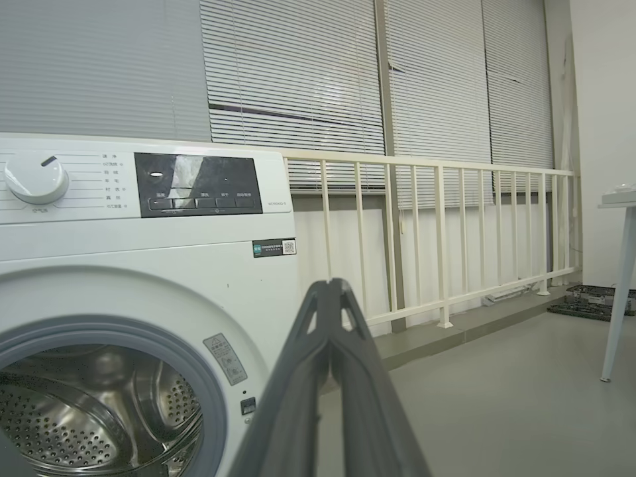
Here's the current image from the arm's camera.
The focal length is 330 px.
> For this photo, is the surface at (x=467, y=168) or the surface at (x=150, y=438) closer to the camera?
The surface at (x=150, y=438)
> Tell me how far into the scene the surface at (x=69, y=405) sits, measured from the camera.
About 0.642 meters
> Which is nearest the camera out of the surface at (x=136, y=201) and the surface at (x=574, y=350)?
The surface at (x=136, y=201)
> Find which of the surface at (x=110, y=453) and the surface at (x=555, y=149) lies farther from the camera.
The surface at (x=555, y=149)
